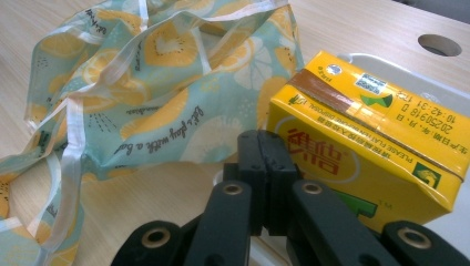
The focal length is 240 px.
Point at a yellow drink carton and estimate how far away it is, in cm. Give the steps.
Location: (377, 142)
Edge pixels: (271, 105), (457, 190)
Size in pixels = sqrt((457 - 271)^2 + (190 - 105)^2) = 205 px
True size ≈ 7.0 cm
Distance = focal length * true size / size in pixels = 240 * 7.0 / 205 = 8.2 cm
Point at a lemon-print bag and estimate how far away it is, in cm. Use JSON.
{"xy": [159, 72], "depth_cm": 14.1}
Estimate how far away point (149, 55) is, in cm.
14.0
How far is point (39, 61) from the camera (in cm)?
21.1
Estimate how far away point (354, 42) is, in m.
0.312
